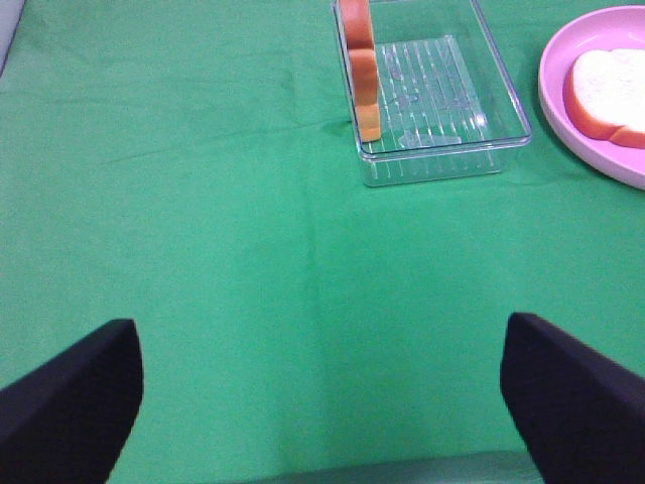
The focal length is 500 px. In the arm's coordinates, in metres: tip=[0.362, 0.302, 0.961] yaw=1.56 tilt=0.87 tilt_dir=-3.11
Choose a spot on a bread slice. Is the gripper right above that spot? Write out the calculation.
Bread slice: at (606, 80)
Spot straight below the gripper: (326, 441)
Error right in the image ≈ 0.246 m
Error up in the image ≈ 0.292 m
Image right, in the arm's axes = (cos(yaw), sin(yaw)) = (cos(1.56), sin(1.56)) = (0.011, 1.000)
Image up, in the arm's axes = (-sin(yaw), cos(yaw)) = (-1.000, 0.011)
Move = error right * image right + error up * image up = 0.246 * (0.011, 1.000) + 0.292 * (-1.000, 0.011) = (-0.289, 0.249) m
Target = tip + move = (0.362, 0.302) + (-0.289, 0.249) = (0.073, 0.551) m
Distance to move = sqrt((-0.289)^2 + 0.249^2) = 0.381 m
Lined up (within 0.02 m)? 0.381 >= 0.02, so no
